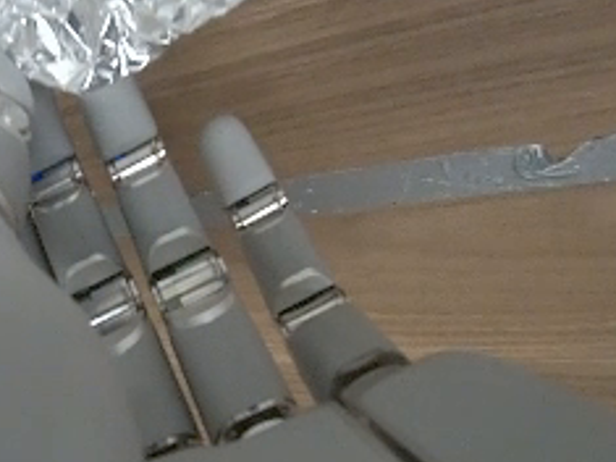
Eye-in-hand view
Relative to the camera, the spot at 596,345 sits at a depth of 0.323 m.
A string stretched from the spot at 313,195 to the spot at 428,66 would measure 0.062 m.
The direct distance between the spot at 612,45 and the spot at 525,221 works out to 0.065 m.
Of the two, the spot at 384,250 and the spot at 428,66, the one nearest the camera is the spot at 428,66.
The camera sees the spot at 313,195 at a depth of 0.279 m.
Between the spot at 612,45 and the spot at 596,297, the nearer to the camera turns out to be the spot at 612,45.
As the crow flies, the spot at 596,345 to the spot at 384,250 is 0.102 m.
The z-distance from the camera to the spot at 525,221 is 0.288 m.
